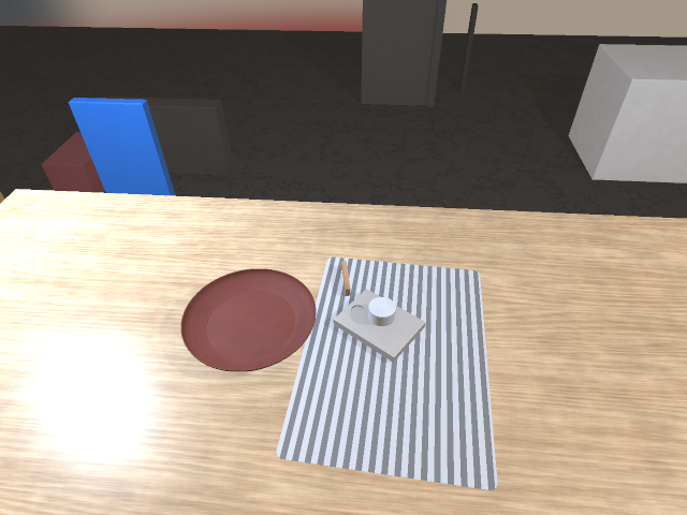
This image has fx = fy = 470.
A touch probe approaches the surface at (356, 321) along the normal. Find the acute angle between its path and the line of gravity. 0°
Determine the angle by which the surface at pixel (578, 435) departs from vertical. 90°
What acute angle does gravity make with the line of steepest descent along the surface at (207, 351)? 70°
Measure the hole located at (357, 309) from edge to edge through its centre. 23 mm
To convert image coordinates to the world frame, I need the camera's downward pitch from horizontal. 42°
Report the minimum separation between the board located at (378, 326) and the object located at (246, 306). 32 mm
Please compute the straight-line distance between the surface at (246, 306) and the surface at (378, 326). 248 mm
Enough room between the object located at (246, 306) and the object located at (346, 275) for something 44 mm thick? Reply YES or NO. YES
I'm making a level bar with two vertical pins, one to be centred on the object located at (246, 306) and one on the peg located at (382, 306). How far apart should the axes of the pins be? 233 mm
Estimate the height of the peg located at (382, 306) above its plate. 24 mm
